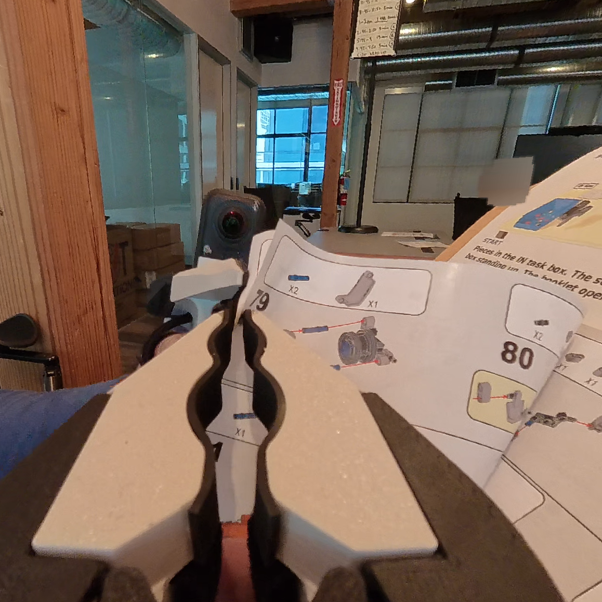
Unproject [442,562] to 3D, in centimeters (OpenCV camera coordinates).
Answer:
(2.1, 3.9, 6.2)

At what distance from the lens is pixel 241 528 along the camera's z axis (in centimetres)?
12.5

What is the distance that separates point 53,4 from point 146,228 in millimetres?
3158

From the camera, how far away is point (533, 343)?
16.7 centimetres

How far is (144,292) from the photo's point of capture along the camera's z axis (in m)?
3.713

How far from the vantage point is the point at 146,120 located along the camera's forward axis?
3832 mm

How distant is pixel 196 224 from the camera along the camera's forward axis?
466.9 cm

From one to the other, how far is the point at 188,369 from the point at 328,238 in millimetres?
2255

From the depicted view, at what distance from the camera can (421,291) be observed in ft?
0.546

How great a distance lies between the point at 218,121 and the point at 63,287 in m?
4.873

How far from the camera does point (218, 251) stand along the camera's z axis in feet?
0.985

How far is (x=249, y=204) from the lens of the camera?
0.974 ft

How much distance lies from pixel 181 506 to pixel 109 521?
0.012 meters

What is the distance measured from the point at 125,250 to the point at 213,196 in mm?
3509

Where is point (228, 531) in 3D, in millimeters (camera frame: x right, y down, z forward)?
(-24, 74, 124)

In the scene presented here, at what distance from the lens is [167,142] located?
4.187m

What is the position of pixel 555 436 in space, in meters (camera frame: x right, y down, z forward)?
(0.088, 0.049, 0.159)
